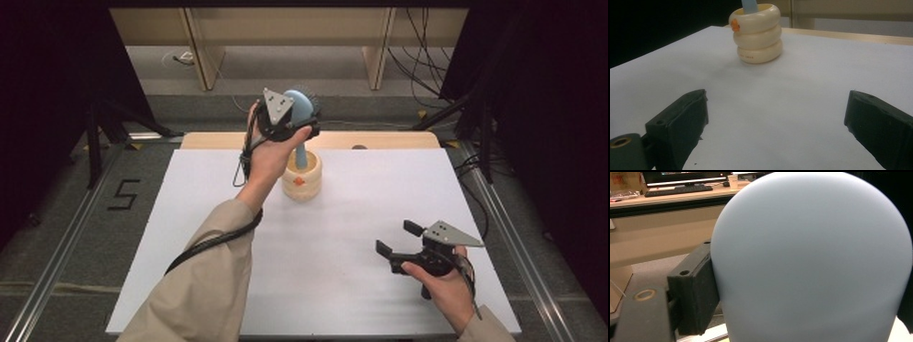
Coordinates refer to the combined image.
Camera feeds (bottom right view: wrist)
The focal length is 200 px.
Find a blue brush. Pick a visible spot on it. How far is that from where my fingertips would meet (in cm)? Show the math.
Where the fingertips would meet: pixel (800, 246), depth: about 11.2 cm
Blue brush: pixel (810, 257), depth: about 6.7 cm
Ahead = object depth - fingertip depth = 6.7 - 11.2 = -4.5 cm
Right of the fingertips: about -0.1 cm
Down from the fingertips: about 0.1 cm
Total distance = sqrt(ahead^2 + right^2 + down^2) = sqrt((-4.5)^2 + (-0.1)^2 + 0.1^2) = 4.5 cm
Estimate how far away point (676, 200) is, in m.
0.882
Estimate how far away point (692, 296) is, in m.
0.069
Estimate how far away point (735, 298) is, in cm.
7.6
